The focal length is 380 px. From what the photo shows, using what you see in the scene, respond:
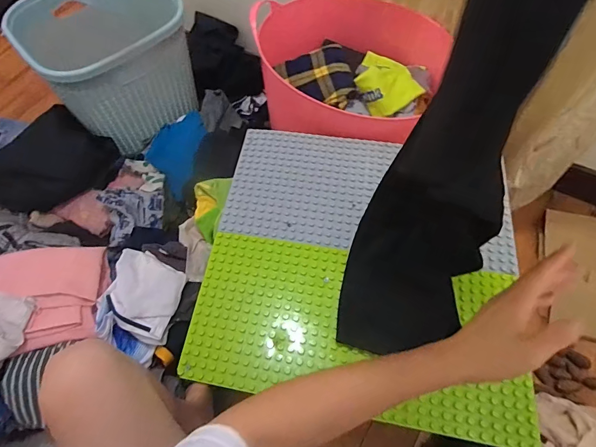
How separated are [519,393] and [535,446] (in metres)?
0.064

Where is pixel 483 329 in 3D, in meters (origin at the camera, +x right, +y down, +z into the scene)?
(0.175, 0.100, 0.378)

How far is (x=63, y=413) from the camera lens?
42.9 cm

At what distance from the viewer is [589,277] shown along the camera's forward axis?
3.034 feet

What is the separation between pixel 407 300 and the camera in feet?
2.053

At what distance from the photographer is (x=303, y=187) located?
740 mm

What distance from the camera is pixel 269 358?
578 mm

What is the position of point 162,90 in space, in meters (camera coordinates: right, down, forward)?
(-0.372, -0.363, 1.008)

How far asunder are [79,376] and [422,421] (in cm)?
45.9

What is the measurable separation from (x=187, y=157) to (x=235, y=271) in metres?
0.451

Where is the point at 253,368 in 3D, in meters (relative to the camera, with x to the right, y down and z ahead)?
(-0.069, 0.221, 0.570)

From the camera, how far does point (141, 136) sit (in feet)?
3.475

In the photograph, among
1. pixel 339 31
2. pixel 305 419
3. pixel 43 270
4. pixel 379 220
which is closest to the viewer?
pixel 305 419

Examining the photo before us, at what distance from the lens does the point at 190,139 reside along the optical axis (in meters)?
0.969

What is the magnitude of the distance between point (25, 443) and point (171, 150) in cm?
73.2

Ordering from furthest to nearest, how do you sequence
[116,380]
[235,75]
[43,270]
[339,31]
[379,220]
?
[235,75] > [339,31] > [43,270] > [379,220] > [116,380]

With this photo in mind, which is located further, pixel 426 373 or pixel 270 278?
pixel 270 278

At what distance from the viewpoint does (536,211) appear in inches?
41.18

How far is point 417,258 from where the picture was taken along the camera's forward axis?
2.026 feet

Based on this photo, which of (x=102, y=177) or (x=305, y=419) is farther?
(x=102, y=177)

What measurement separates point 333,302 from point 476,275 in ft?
0.798

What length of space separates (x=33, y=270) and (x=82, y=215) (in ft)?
0.654
